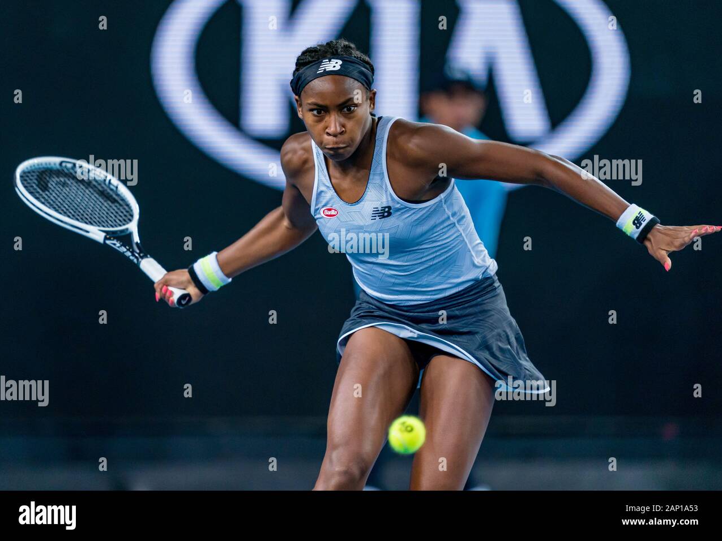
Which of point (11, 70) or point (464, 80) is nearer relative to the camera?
point (464, 80)

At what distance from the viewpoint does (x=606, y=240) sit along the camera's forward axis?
931 cm

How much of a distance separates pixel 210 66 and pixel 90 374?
5.75 feet

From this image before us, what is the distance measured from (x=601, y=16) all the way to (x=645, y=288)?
146 centimetres

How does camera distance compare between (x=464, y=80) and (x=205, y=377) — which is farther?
(x=205, y=377)

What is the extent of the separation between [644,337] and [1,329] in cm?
341

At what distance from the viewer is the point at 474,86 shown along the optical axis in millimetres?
7411

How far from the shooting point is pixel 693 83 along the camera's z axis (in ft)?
30.0

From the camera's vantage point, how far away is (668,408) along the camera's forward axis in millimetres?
9448

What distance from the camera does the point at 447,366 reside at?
17.3 ft

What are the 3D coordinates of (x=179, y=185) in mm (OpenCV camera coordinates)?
(-949, -445, 9202)

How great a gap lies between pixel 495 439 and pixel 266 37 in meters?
2.49

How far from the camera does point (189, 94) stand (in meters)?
9.09

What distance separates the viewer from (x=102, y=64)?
9.08m

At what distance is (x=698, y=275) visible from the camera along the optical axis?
9.34m

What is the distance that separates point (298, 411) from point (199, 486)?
1.26 meters

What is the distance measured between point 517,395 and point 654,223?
4.35 metres

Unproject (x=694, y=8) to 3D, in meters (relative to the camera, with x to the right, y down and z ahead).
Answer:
(1.71, -1.35, 9.06)

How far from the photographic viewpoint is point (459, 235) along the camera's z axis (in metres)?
5.43

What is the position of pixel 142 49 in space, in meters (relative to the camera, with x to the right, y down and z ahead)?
(-1.12, -1.13, 9.05)
